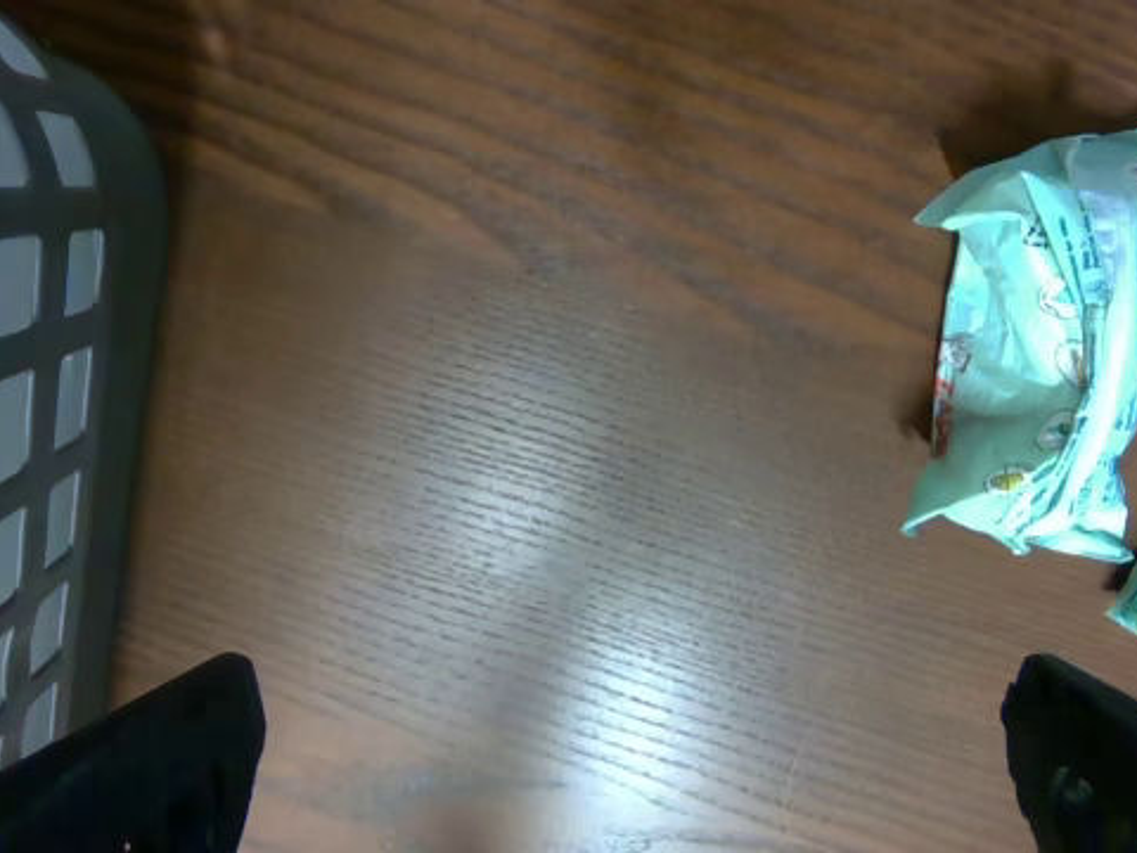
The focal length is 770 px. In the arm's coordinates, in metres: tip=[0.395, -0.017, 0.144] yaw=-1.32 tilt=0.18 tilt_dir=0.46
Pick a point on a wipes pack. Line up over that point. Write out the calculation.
Wipes pack: pixel (1074, 216)
Spot straight below the gripper: (644, 402)
Error right in the image ≈ 0.103 m
Error up in the image ≈ 0.058 m
Image right, in the arm's axes = (cos(yaw), sin(yaw)) = (cos(-1.32), sin(-1.32)) = (0.248, -0.969)
Image up, in the arm's axes = (-sin(yaw), cos(yaw)) = (0.969, 0.248)
Move = error right × image right + error up × image up = 0.103 × (0.248, -0.969) + 0.058 × (0.969, 0.248) = (0.082, -0.085) m
Goal = tip + move = (0.395, -0.017) + (0.082, -0.085) = (0.477, -0.102) m
Length of the move = √(0.082² + (-0.085)²) = 0.118 m
Already lined up (within 0.02 m)? 0.118 ≥ 0.02, so no
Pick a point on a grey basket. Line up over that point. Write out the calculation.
Grey basket: pixel (15, 190)
Spot straight below the gripper: (644, 402)
Error right in the image ≈ -0.131 m
Error up in the image ≈ 0.061 m
Image right, in the arm's axes = (cos(yaw), sin(yaw)) = (cos(-1.32), sin(-1.32)) = (0.248, -0.969)
Image up, in the arm's axes = (-sin(yaw), cos(yaw)) = (0.969, 0.248)
Move = error right × image right + error up × image up = -0.131 × (0.248, -0.969) + 0.061 × (0.969, 0.248) = (0.027, 0.142) m
Goal = tip + move = (0.395, -0.017) + (0.027, 0.142) = (0.422, 0.125) m
Length of the move = √(0.027² + 0.142²) = 0.145 m
Already lined up (within 0.02 m)? 0.145 ≥ 0.02, so no
